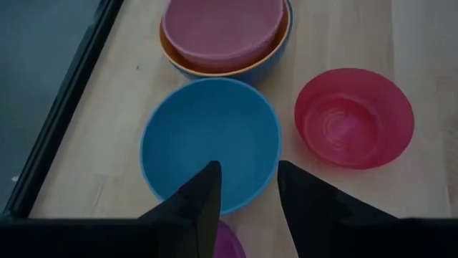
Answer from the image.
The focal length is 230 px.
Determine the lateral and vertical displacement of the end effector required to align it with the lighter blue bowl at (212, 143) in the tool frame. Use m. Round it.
0.04 m to the left, 0.07 m down.
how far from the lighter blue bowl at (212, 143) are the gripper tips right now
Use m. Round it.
0.20 m.
